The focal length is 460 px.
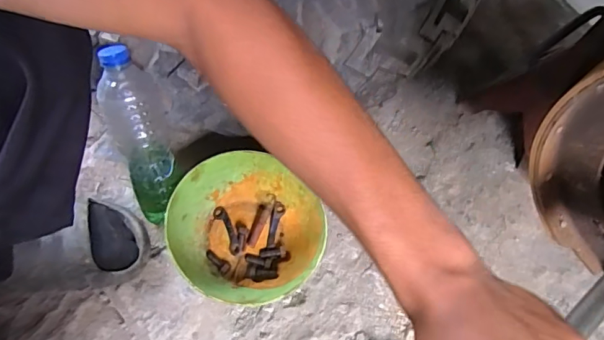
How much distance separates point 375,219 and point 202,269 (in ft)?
1.227

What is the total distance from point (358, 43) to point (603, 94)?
0.301 metres

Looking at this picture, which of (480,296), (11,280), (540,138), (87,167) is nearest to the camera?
(480,296)

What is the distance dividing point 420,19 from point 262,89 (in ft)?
1.117

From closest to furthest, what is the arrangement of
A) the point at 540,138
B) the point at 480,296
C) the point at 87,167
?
the point at 480,296 < the point at 540,138 < the point at 87,167

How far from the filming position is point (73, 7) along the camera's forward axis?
0.778ft

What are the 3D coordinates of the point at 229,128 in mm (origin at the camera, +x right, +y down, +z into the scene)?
(-99, -58, 630)

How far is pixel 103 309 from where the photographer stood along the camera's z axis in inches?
22.50

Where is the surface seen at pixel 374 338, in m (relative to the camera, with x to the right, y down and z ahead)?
(0.093, 0.216, 0.589)

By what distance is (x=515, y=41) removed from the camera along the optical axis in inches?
31.48

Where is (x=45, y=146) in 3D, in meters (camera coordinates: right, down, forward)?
(-0.177, -0.016, 0.317)

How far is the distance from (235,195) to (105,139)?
21.6 centimetres

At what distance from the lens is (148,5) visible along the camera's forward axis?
259mm

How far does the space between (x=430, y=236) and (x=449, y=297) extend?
36mm

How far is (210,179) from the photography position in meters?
0.615

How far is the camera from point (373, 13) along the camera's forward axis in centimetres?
53.5

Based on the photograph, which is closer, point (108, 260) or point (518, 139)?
point (108, 260)

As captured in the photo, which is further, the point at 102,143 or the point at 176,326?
the point at 102,143

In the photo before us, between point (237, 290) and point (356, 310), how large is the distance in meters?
0.159

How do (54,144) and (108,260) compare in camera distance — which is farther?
(108,260)

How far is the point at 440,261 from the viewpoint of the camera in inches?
10.51

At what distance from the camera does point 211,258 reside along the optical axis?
0.602m

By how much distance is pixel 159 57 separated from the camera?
0.513 m
